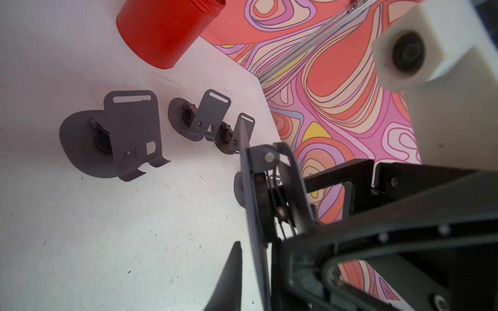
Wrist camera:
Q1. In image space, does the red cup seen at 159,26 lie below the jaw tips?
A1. no

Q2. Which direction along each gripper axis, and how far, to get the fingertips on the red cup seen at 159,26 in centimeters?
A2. left 14.1, then up 13.0, then forward 26.3

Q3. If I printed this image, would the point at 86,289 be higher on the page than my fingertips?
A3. no

